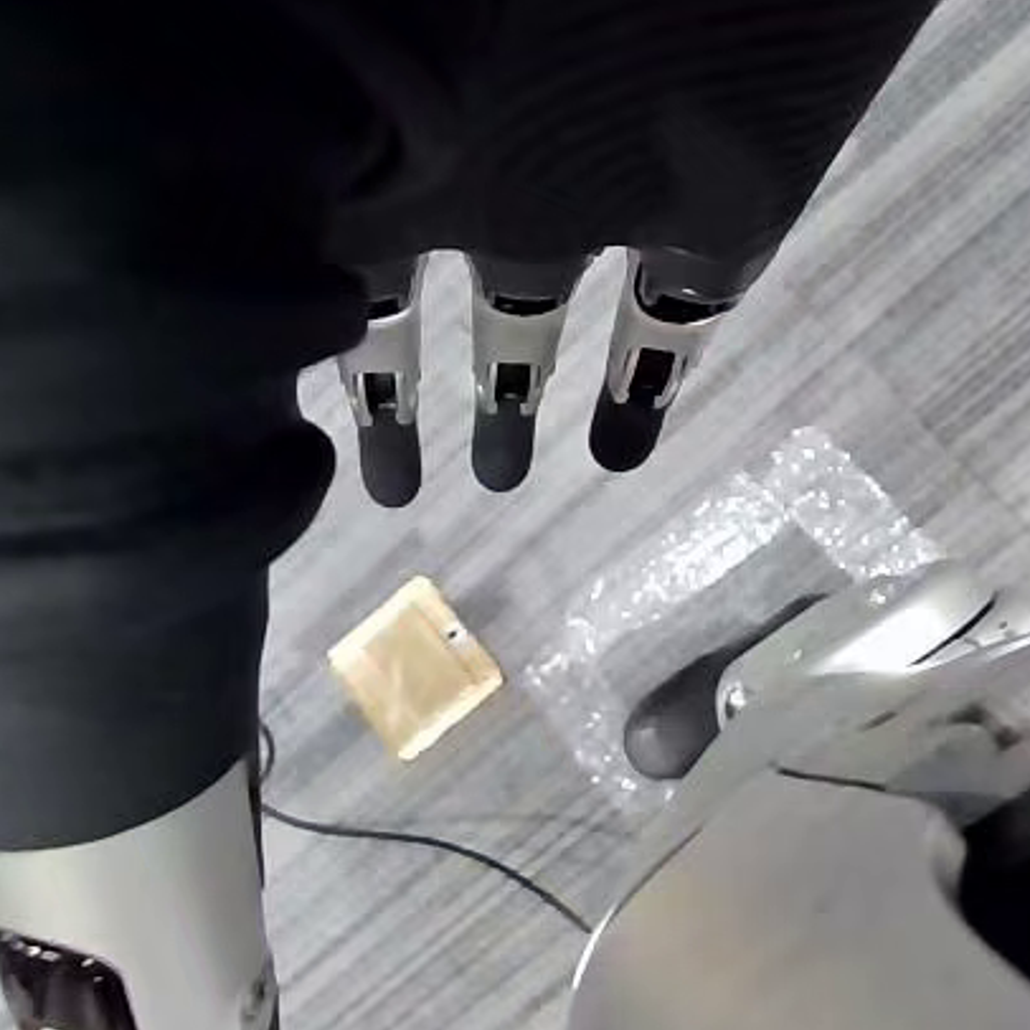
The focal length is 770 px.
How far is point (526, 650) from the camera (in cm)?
59.5
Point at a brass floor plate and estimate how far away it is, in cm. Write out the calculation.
Location: (412, 668)
Opposite edges: (370, 615), (455, 723)
Apparent span = sqrt((455 - 370)^2 + (723 - 615)^2) = 137 px
Actual span ≈ 11.0 cm
Depth = focal length * actual span / apparent span = 770 * 11.0 / 137 = 61.8 cm
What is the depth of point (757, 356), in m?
0.568
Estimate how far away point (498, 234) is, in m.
0.081
